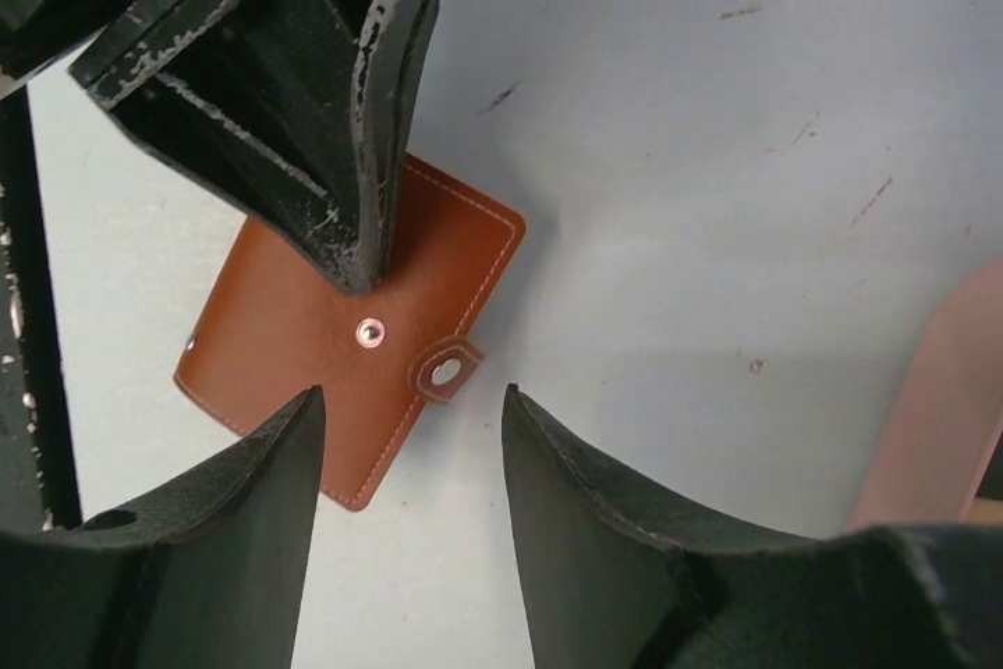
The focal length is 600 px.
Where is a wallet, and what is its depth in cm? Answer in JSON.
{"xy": [287, 337], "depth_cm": 18.6}
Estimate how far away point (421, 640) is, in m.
0.225
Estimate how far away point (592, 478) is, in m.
0.090
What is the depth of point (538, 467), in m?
0.105
